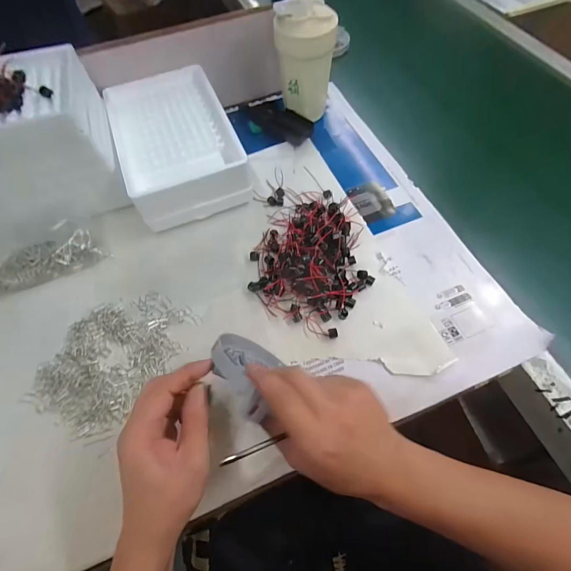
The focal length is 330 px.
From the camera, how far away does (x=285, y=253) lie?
427mm

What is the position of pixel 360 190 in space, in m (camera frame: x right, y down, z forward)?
(0.114, -0.143, 0.497)

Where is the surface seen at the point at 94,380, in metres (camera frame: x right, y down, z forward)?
(-0.220, 0.109, 0.379)

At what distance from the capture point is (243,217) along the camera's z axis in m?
0.480

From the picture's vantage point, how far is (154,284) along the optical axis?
44.1cm

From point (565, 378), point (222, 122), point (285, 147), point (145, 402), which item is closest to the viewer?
point (145, 402)

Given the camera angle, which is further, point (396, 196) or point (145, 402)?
point (396, 196)

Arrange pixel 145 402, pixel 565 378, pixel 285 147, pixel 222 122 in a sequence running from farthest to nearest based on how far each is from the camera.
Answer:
pixel 285 147, pixel 222 122, pixel 565 378, pixel 145 402

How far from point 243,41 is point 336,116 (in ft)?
0.628

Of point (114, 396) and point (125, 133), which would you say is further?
point (125, 133)

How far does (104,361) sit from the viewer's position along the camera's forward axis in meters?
0.390

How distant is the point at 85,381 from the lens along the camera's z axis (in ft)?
1.240

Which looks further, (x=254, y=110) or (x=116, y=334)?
(x=254, y=110)

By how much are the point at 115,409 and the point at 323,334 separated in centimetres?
24.8

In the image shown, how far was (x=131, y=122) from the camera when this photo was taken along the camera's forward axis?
0.484m

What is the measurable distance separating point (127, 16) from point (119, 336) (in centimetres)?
197.1

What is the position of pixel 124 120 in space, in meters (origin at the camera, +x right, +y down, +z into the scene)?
(-0.235, -0.242, 0.483)

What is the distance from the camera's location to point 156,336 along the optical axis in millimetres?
401

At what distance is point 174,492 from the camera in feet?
0.809

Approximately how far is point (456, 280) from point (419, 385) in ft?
0.491

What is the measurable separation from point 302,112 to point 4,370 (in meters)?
0.552

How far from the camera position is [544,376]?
362 mm

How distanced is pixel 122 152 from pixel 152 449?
1.261 feet
